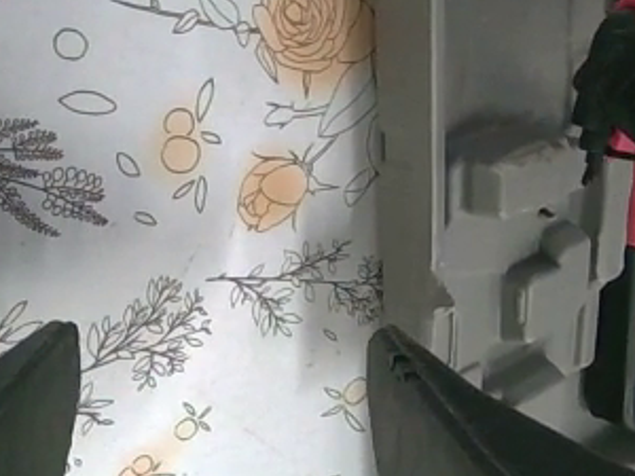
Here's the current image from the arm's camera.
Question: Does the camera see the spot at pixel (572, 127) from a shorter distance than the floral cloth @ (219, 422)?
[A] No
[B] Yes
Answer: [A] No

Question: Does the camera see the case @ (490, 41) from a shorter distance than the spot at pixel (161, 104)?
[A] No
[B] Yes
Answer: [A] No

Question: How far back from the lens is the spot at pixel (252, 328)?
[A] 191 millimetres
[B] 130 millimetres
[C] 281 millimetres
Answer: [A] 191 millimetres

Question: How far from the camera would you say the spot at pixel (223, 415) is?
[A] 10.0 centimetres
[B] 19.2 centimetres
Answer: [B] 19.2 centimetres

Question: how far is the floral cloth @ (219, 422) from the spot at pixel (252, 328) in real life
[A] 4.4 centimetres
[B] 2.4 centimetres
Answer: [B] 2.4 centimetres

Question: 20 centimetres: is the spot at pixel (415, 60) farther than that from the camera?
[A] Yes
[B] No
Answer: [B] No

